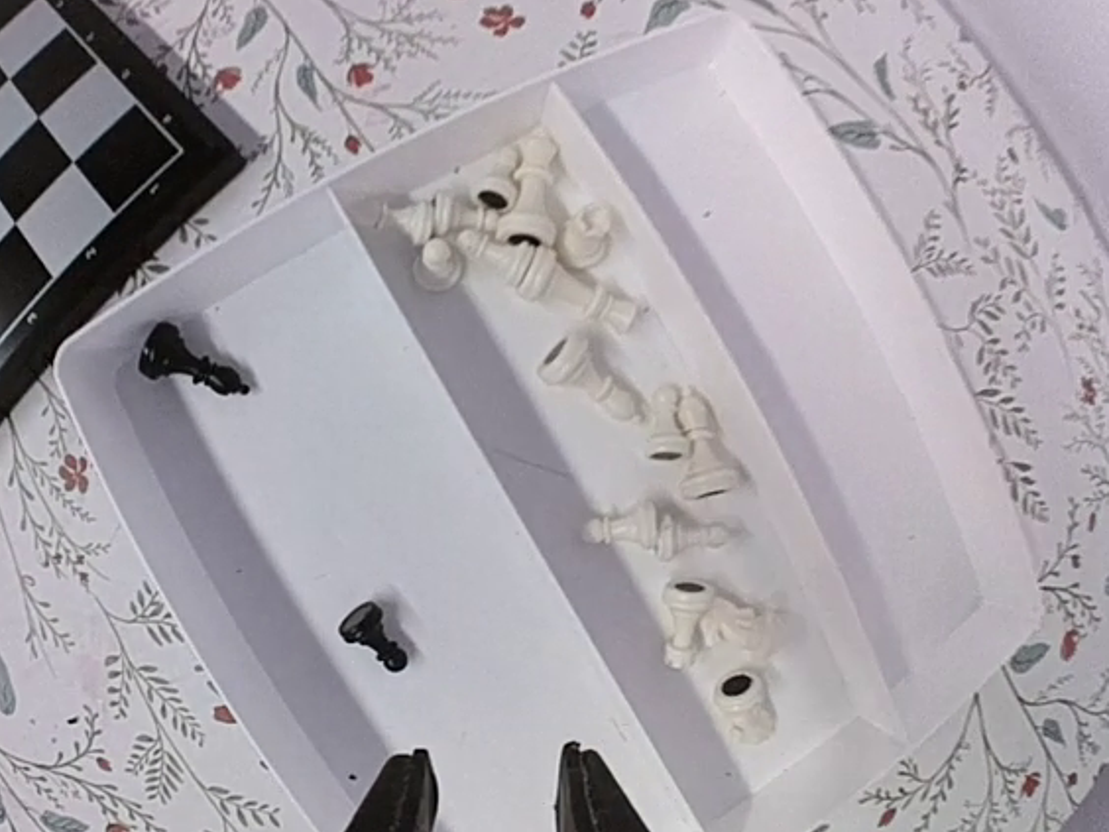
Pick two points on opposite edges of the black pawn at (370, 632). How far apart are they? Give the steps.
Actual span ≈ 2.4 cm
Endpoints: (350, 612), (403, 665)
Apparent span = sqrt((403 - 350)^2 + (665 - 612)^2) = 75 px
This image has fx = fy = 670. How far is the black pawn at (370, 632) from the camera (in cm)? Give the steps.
Distance from the camera = focal length * actual span / apparent span = 670 * 2.4 / 75 = 21.4 cm
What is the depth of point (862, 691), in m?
0.213
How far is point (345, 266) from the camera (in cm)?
21.9
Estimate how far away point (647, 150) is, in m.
0.228
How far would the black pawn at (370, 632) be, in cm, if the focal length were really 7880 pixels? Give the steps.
Distance from the camera = focal length * actual span / apparent span = 7880 * 2.4 / 75 = 252.2 cm
